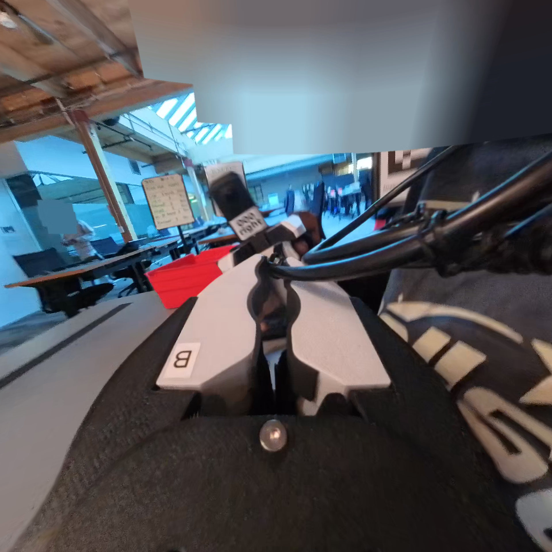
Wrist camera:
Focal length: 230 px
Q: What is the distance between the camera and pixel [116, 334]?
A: Roughly 50.3 cm.
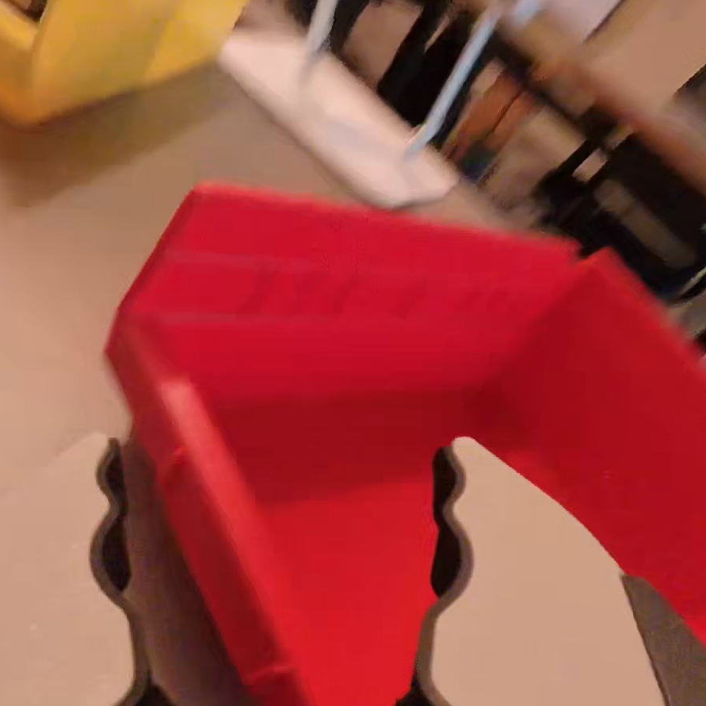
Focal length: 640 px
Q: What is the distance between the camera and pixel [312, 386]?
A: Roughly 32.7 cm.
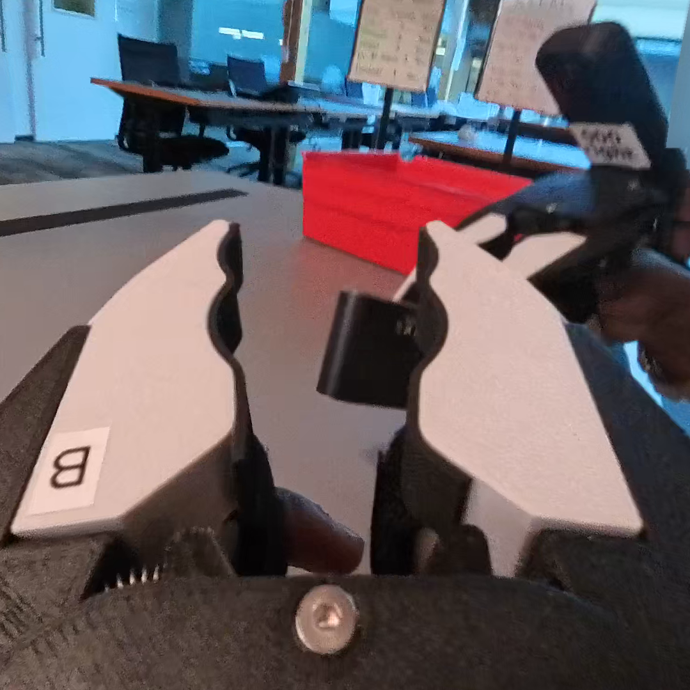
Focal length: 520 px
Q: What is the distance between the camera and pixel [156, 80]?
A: Roughly 287.3 cm.
